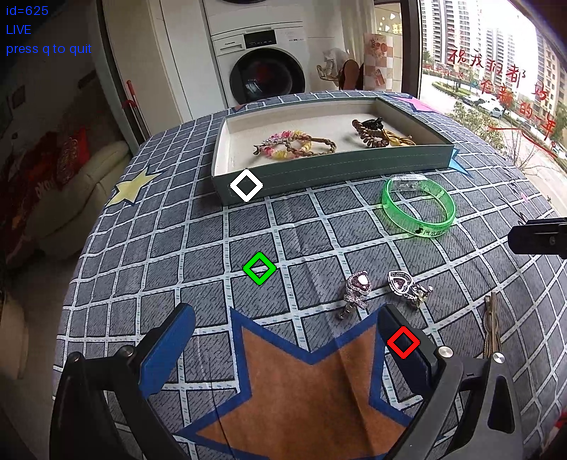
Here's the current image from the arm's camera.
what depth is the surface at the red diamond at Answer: 8 cm from the camera.
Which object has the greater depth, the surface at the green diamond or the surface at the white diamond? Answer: Looks like the surface at the white diamond.
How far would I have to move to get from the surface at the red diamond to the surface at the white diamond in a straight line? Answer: 18 cm
